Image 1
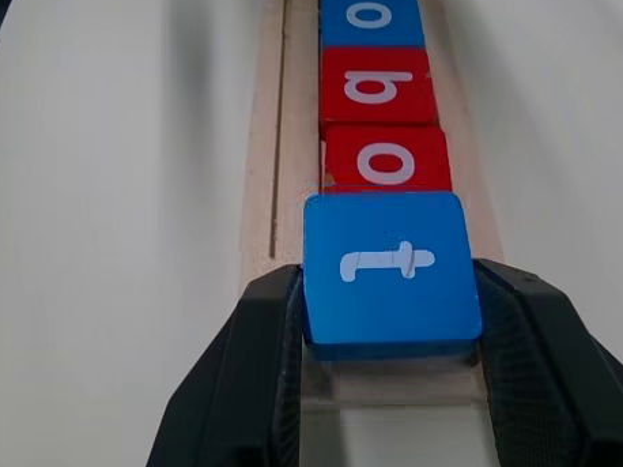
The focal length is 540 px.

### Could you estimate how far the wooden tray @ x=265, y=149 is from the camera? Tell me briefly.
Looks like 145 mm.

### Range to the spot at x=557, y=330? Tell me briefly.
Around 69 mm.

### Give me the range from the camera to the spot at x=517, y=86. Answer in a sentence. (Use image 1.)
It's 165 mm away.

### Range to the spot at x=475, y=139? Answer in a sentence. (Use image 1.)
The camera is 153 mm from the spot at x=475, y=139.

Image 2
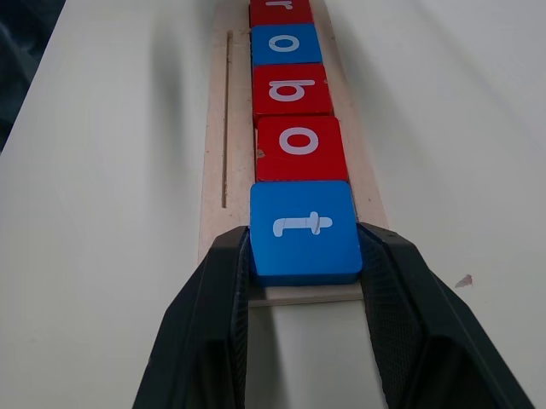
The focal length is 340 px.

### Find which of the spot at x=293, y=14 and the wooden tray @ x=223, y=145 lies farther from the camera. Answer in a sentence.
The spot at x=293, y=14, it's more distant.

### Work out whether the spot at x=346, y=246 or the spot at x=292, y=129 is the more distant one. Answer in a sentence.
The spot at x=292, y=129 is further.

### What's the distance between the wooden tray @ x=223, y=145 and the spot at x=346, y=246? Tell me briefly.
Just about 63 mm.

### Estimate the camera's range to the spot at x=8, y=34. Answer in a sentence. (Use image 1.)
It's 190 mm away.

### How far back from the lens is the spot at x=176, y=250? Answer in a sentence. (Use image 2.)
It's about 121 mm away.

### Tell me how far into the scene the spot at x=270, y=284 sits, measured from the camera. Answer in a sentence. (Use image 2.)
That's 91 mm.

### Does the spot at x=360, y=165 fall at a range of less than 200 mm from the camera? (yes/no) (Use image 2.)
Yes

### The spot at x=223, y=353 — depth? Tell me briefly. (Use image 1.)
Close to 70 mm.

